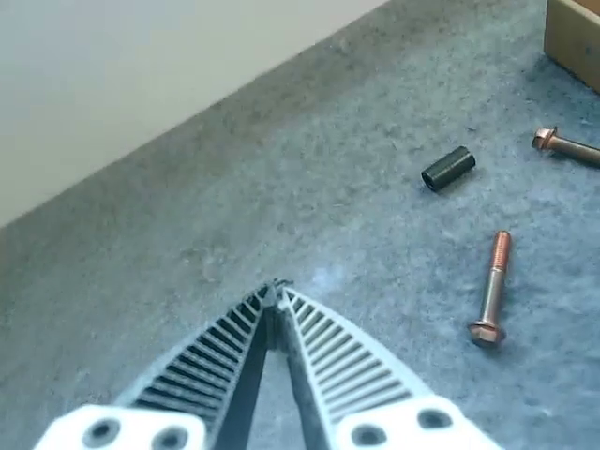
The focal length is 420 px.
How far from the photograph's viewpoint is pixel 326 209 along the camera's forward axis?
1.107 feet

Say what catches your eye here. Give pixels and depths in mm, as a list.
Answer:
- loose sleeve (448,168): 298 mm

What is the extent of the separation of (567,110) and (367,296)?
0.644ft

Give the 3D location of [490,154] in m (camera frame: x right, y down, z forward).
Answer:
(0.138, -0.051, 0.307)

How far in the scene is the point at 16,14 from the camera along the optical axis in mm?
360

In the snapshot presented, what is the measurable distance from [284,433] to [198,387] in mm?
197

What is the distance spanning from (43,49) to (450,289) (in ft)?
1.329

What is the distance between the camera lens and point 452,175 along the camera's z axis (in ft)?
0.982

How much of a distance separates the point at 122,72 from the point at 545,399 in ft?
1.450

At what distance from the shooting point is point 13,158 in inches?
17.88

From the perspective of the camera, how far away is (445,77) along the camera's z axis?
14.32 inches

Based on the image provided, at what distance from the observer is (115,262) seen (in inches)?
15.70

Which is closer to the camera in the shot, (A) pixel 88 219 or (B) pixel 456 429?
(B) pixel 456 429

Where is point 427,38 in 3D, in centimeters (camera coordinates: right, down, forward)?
(12.0, -17.4, 39.8)

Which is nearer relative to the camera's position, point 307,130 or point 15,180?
point 307,130

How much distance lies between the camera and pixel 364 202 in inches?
12.87

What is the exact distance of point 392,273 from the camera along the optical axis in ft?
0.945

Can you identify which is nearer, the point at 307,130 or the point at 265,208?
the point at 265,208
